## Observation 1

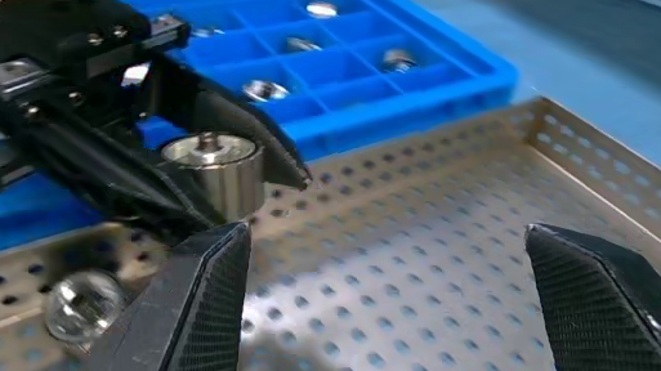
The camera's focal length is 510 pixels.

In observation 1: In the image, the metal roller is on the left.
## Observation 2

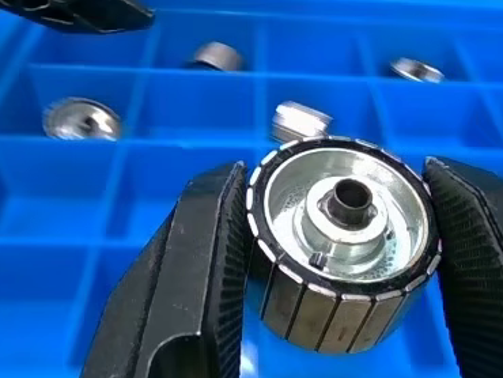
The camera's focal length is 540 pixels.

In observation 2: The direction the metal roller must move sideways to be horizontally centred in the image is left.
